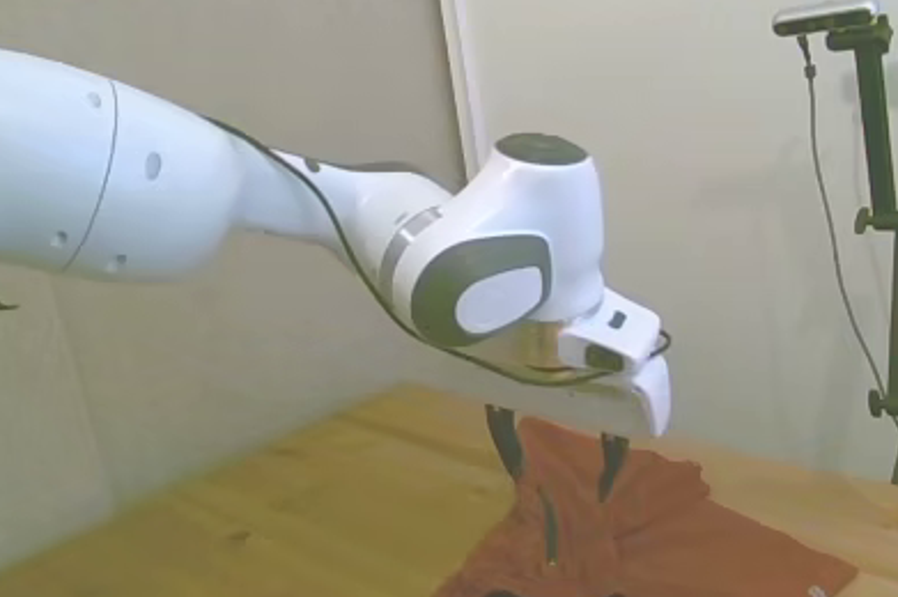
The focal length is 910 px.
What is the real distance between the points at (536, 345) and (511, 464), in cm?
18.3
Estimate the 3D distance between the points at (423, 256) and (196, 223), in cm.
16.5
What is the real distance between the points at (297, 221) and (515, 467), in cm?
32.4
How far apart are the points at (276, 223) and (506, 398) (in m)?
0.257
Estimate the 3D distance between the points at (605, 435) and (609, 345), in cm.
11.3
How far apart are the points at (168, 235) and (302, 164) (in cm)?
17.9
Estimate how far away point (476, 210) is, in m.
0.629
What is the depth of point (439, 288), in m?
0.609
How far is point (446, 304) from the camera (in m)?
0.613
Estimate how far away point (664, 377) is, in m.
0.735
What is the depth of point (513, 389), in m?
0.782
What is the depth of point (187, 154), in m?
0.479
